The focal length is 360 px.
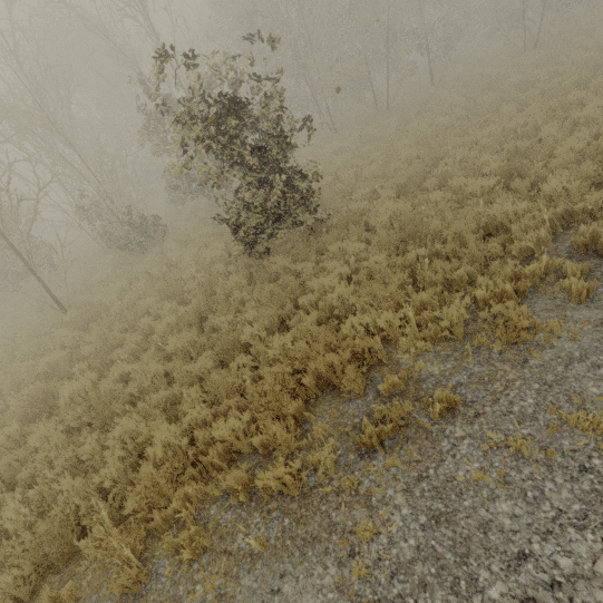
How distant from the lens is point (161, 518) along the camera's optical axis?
13.6ft

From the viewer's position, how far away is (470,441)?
12.5 ft

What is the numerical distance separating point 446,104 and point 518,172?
9.77 m

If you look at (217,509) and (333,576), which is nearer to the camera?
(333,576)

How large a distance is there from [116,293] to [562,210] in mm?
12457

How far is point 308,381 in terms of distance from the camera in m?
5.24

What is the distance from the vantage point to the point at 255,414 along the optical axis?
16.8 ft

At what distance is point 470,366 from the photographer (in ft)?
15.1

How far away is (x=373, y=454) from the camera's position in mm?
4063

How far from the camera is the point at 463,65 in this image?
25.7 m

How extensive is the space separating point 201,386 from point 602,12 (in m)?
30.0

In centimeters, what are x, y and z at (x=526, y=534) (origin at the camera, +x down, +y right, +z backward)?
(196, 189, -298)

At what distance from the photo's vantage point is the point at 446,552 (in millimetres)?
3060

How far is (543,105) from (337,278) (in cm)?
951

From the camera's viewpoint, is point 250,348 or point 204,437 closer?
point 204,437

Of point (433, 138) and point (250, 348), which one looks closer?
point (250, 348)

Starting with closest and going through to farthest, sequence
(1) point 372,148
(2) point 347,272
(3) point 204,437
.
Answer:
(3) point 204,437 → (2) point 347,272 → (1) point 372,148

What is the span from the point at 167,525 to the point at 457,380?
4009mm

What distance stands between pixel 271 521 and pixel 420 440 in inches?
74.1

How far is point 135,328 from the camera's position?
31.2 feet

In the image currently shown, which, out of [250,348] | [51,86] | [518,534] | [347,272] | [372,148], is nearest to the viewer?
[518,534]

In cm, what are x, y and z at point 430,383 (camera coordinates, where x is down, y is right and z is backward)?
(107, 166, -460)

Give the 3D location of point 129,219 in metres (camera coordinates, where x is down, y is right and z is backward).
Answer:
(-3.52, -7.39, -15.26)
